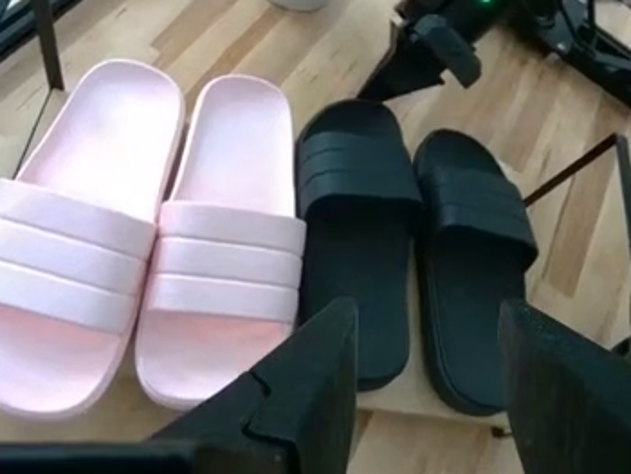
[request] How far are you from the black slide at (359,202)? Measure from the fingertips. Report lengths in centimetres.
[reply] 31.9 cm
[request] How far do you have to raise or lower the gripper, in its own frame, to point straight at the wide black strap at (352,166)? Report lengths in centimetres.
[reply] 5.0 cm down
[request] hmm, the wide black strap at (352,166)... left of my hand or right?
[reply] Left
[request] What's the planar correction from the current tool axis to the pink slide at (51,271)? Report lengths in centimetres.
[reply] 20.2 cm to the left; 8.1 cm down
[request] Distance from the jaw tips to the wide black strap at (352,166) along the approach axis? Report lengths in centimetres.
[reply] 32.9 cm
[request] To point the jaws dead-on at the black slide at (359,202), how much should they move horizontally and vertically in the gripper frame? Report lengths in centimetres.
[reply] 3.1 cm to the left; 7.2 cm down
